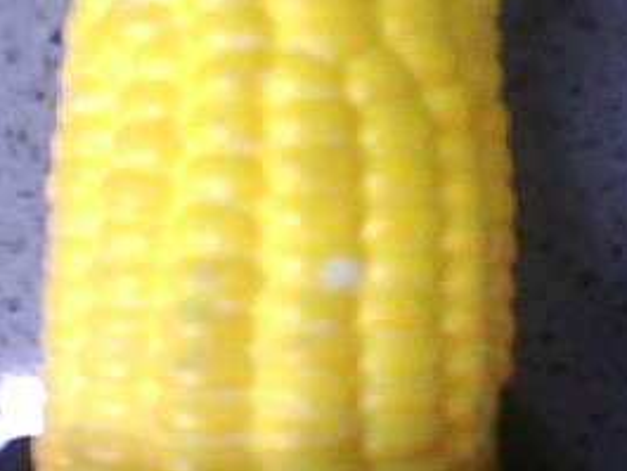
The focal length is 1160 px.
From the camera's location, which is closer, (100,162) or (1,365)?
(100,162)

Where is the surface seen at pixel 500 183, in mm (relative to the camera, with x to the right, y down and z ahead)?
(17, -5, 108)

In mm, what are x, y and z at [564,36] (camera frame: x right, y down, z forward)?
(30, -23, 139)

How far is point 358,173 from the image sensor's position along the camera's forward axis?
9.5cm

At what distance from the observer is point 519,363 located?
14.0 cm

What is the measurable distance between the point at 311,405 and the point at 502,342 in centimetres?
2.4

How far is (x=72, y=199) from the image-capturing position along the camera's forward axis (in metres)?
0.102

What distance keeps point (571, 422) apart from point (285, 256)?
0.059 metres

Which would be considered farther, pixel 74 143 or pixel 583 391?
pixel 583 391

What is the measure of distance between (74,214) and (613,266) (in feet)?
0.219

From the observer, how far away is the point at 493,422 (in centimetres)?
10.3

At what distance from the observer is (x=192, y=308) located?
0.093 m

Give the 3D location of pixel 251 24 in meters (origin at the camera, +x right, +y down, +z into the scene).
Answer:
(-0.005, -0.018, 0.097)

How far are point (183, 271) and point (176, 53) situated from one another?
1.9 centimetres

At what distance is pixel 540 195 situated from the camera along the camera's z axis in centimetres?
13.9

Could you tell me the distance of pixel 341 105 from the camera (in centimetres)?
9.6

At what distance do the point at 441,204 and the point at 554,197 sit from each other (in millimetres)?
44

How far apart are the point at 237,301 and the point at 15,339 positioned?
0.073m

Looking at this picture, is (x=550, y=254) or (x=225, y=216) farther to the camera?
(x=550, y=254)

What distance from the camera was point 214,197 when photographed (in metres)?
0.094

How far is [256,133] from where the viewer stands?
0.312ft
